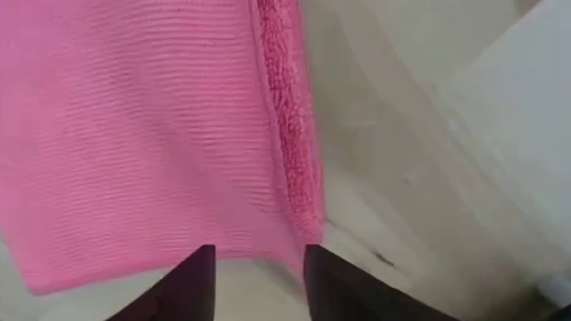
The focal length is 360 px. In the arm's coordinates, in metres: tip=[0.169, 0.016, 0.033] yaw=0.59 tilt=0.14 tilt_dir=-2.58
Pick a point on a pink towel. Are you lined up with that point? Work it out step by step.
Pink towel: at (126, 98)
Where the gripper would land: (274, 205)
Gap right in the image ≈ -0.061 m
Gap up in the image ≈ 0.042 m
Image right, in the arm's axes = (cos(yaw), sin(yaw)) = (cos(0.59), sin(0.59)) = (0.831, 0.556)
Image up, in the arm's axes = (-sin(yaw), cos(yaw)) = (-0.556, 0.831)
Move = gap right * image right + gap up * image up = -0.061 * (0.831, 0.556) + 0.042 * (-0.556, 0.831) = (-0.074, 0.001) m
New position = tip + move = (0.169, 0.016) + (-0.074, 0.001) = (0.095, 0.017) m
Distance to move = sqrt((-0.074)^2 + 0.001^2) = 0.074 m
Lined up (within 0.02 m)? 0.074 >= 0.02, so no
